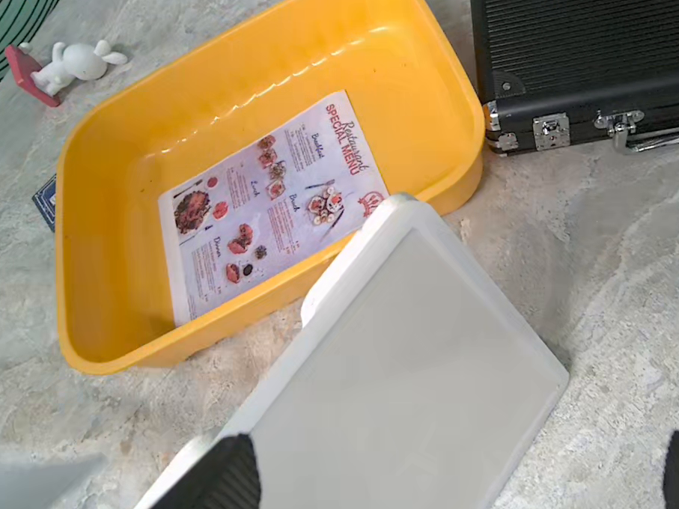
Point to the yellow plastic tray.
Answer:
[262,11]

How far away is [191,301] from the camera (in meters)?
0.482

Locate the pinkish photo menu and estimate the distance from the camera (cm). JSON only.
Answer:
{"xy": [273, 198], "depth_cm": 48.3}

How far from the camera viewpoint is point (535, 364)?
295 mm

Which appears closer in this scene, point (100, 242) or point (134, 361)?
point (134, 361)

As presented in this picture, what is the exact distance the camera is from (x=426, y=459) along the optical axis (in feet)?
0.909

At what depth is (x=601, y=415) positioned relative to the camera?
321 millimetres

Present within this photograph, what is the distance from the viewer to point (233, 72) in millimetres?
516

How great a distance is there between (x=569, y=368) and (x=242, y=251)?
28.9 cm

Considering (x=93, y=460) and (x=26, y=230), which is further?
(x=26, y=230)

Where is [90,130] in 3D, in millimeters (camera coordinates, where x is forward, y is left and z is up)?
(520, 225, 112)

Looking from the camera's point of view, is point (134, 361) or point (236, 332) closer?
point (134, 361)

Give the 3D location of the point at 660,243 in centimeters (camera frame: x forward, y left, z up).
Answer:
(33.2, -23.4, 0.5)

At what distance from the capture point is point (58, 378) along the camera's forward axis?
1.683 ft

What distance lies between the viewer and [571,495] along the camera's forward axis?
1.041ft

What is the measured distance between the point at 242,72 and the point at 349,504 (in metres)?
0.395

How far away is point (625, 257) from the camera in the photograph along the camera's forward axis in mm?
340

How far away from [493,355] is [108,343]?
0.313m
